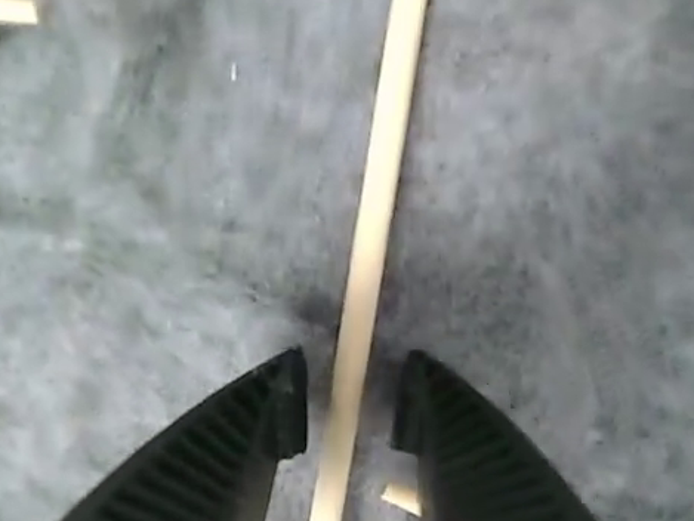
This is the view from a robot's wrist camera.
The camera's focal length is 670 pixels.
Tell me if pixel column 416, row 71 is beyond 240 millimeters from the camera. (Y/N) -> N
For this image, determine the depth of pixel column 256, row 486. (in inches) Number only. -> 4.0
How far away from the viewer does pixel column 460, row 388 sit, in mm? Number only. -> 112
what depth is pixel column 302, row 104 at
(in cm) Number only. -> 11.5
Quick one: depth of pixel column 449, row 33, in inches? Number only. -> 4.4
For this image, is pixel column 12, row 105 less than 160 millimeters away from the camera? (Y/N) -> Y
